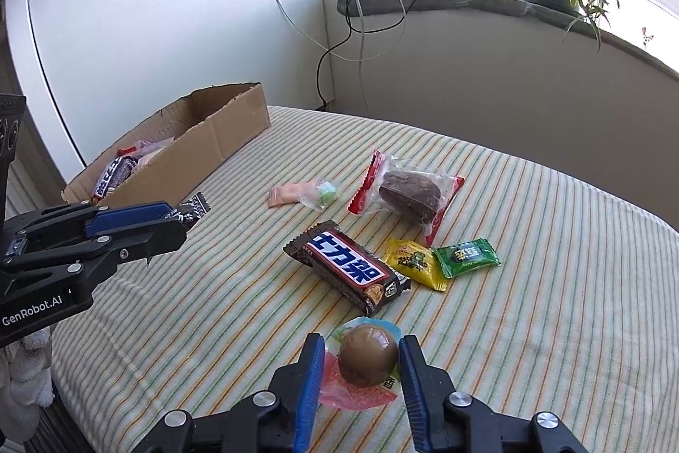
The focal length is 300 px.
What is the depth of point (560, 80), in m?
0.37
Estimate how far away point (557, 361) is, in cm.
13.9
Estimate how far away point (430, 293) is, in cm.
17.8
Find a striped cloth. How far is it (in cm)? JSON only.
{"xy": [603, 321], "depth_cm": 14.8}
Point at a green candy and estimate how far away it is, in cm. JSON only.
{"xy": [461, 258], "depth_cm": 18.6}
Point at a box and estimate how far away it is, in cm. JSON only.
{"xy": [212, 121], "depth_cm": 25.4}
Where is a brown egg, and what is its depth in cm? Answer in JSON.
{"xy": [368, 355], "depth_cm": 11.1}
